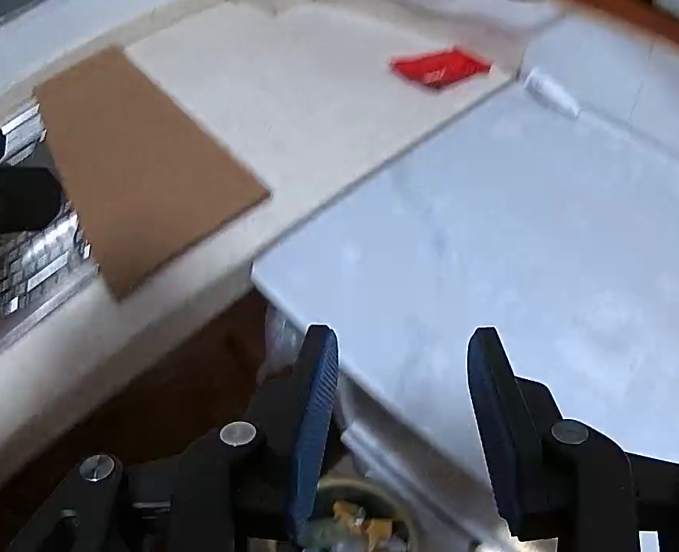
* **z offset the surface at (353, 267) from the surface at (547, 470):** 355 millimetres
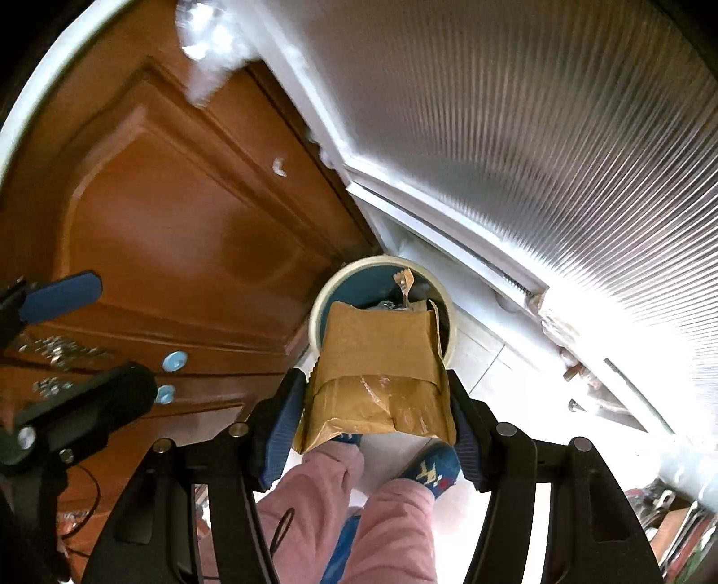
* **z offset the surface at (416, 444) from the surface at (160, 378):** 253 millimetres
